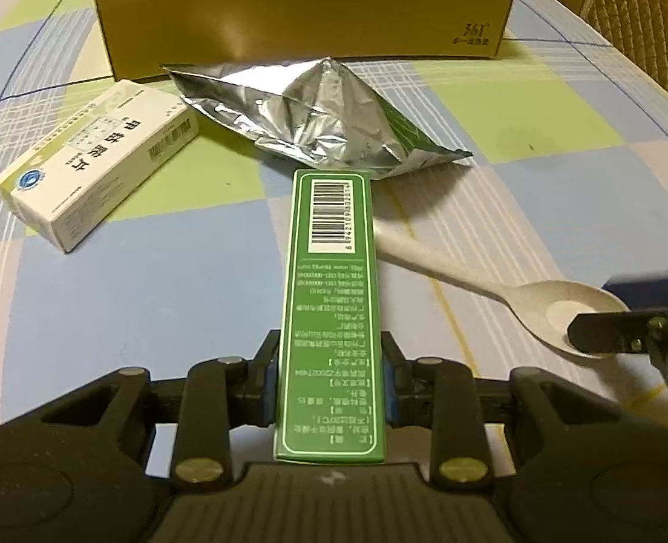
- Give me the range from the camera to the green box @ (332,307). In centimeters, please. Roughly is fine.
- The green box @ (332,307) sits about 14 centimeters away.
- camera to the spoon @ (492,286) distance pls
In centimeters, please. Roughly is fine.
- Approximately 22 centimeters.
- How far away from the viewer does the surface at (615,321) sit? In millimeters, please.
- It's roughly 162 millimeters from the lens.
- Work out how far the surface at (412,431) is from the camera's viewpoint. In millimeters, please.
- I'd say 175 millimeters.
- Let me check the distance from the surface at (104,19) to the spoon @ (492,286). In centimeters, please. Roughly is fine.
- About 32 centimeters apart.
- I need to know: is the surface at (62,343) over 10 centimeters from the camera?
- yep
